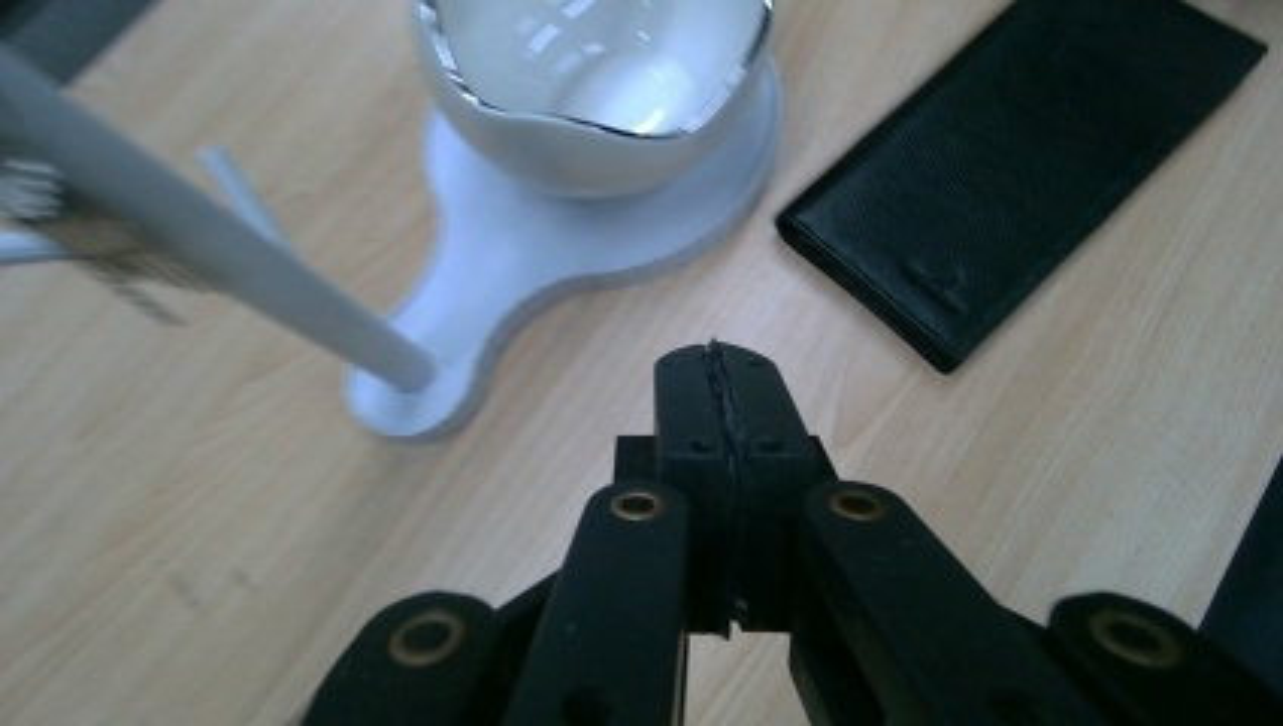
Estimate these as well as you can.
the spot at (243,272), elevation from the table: 114mm
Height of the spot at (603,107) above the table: 15mm
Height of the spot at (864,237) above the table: 17mm
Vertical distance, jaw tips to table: 146mm
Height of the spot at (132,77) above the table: 0mm
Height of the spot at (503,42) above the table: 52mm
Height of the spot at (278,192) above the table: 0mm
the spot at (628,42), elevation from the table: 21mm
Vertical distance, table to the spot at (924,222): 16mm
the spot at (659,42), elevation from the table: 23mm
